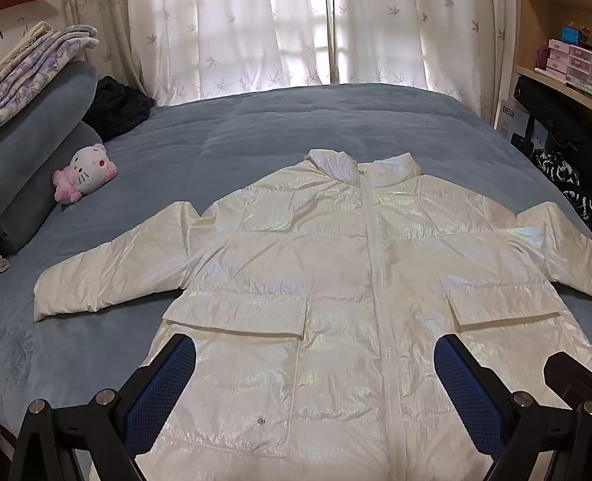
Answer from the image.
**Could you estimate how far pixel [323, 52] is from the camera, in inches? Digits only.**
46.3

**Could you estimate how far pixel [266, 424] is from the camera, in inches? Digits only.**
8.8

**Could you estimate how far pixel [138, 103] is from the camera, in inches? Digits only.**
45.4

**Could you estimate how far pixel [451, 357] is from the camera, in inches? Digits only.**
3.5

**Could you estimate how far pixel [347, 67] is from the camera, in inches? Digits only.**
48.0

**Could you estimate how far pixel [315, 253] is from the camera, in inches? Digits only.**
16.0

